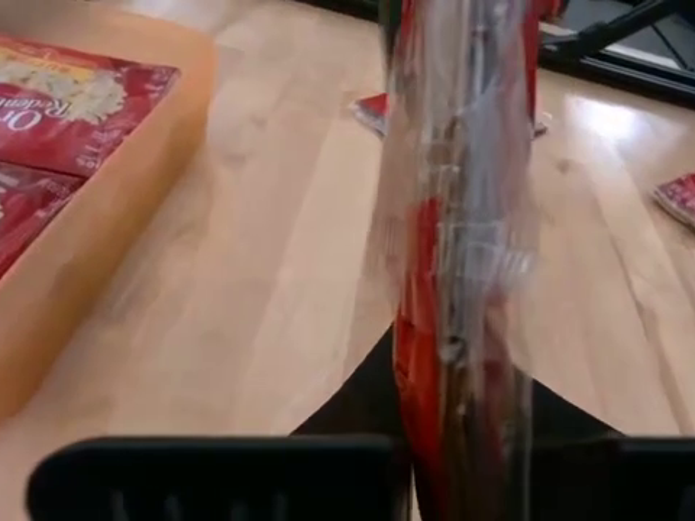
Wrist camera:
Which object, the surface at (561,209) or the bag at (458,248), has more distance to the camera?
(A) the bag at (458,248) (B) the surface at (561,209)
B
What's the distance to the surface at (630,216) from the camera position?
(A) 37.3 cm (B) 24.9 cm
A
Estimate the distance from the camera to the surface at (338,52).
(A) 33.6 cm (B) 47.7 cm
B
